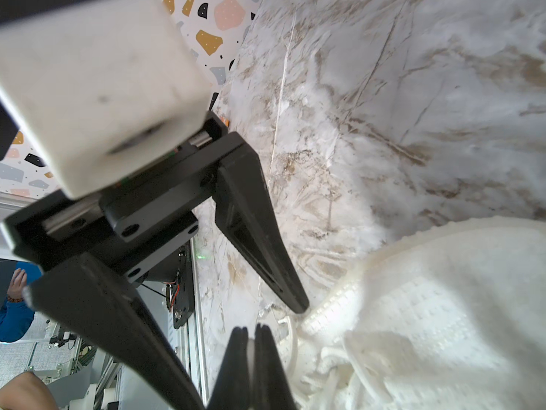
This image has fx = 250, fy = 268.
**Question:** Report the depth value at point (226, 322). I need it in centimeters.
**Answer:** Estimated at 31.1 cm.

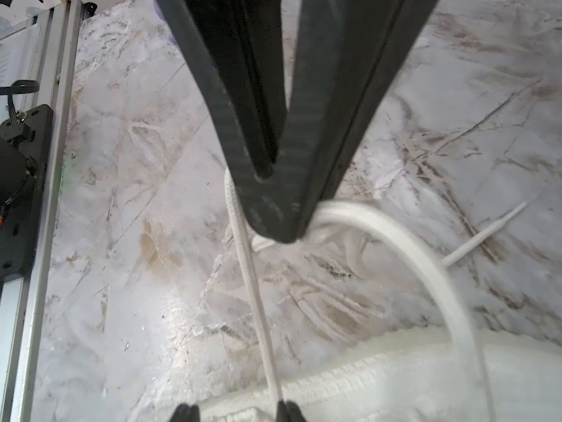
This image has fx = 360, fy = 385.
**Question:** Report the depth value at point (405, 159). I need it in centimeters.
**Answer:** Estimated at 27.4 cm.

